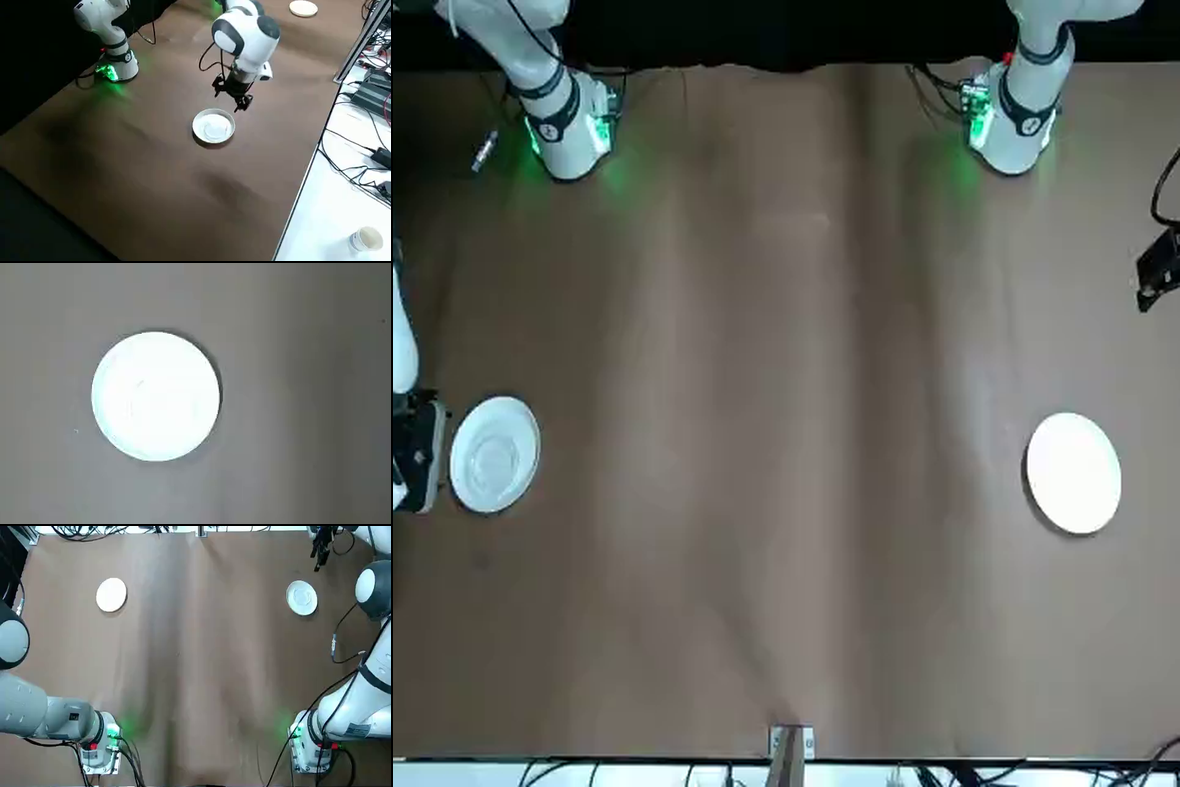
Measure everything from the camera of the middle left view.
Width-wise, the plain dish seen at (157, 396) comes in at 188 mm.
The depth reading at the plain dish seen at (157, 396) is 595 mm.
